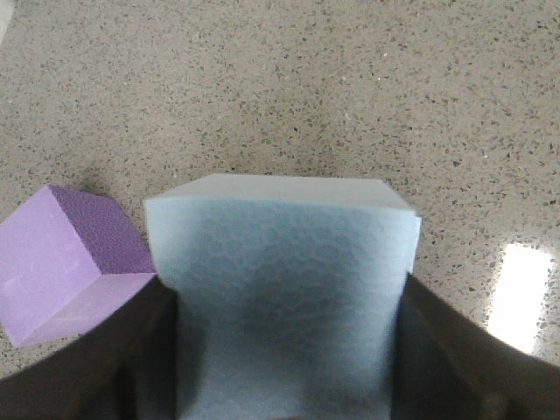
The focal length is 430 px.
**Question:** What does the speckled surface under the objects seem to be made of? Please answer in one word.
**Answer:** Stone

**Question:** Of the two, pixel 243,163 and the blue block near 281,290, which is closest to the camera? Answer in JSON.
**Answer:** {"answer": "blue block near 281,290"}

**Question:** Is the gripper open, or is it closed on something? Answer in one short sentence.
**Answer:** The gripper appears to be closed around a light blue block.

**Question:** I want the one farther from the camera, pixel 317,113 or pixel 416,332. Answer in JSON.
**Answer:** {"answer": "pixel 317,113"}

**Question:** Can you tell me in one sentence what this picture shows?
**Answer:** A gripper with dark, blurry fingers holds a light blue block above a speckled grey-brown surface, with a purple block lying to the left.

